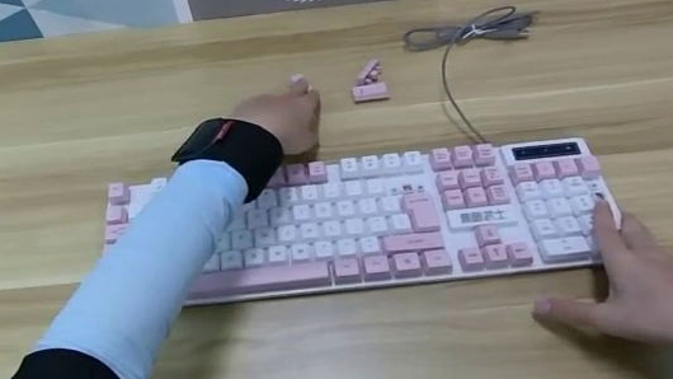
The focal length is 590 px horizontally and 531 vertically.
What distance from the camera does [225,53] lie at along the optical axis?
655 mm

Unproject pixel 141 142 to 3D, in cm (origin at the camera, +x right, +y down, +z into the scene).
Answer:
(-19.9, -5.2, 58.1)

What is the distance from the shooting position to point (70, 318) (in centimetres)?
31.1

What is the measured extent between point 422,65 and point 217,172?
324mm

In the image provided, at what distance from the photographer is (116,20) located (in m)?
0.680

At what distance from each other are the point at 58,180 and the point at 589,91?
526 mm

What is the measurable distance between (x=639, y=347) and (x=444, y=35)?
371 millimetres

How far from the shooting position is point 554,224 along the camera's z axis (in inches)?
19.79

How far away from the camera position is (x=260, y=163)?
427 millimetres

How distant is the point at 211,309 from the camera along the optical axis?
1.616 ft

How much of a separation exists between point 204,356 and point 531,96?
40.2 centimetres

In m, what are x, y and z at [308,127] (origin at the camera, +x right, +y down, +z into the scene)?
(-0.025, -0.060, 0.510)

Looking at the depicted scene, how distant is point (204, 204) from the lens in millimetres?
374

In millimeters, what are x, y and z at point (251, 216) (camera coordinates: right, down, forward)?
(-74, 25, 505)

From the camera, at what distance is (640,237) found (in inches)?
19.26

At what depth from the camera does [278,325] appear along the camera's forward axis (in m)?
0.477
